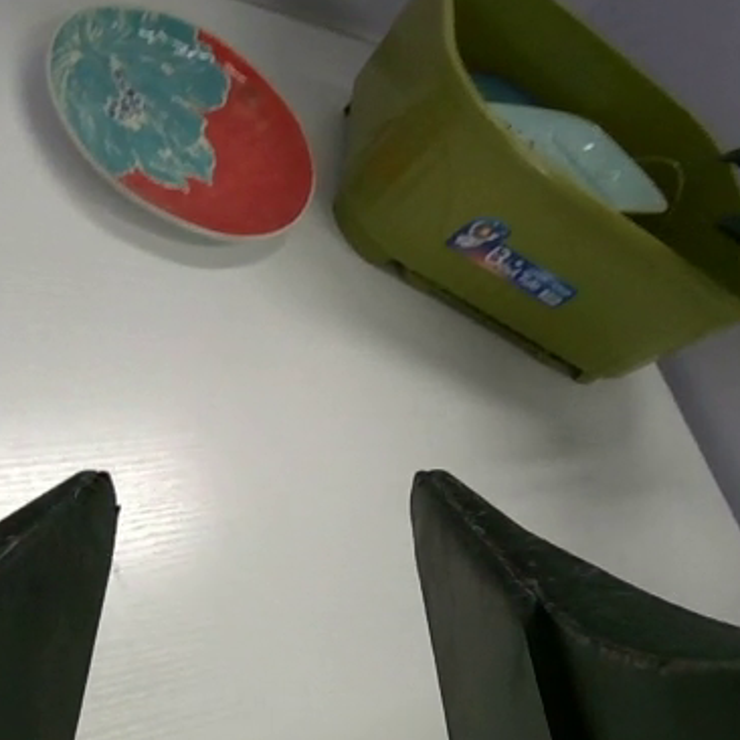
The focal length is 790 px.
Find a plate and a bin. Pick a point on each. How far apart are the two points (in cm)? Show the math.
Plate: pixel (160, 104), depth: about 57.8 cm
Bin: pixel (449, 203), depth: about 57.4 cm
Offset in the image plane: about 22.4 cm
Depth offset = 57.8 - 57.4 = 0.4 cm
Total distance = sqrt(offset in the image plane^2 + depth offset^2) = sqrt(22.4^2 + 0.4^2) = 22.4 cm
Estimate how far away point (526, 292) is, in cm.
63.7
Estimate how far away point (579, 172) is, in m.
0.72
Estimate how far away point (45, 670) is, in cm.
11.1
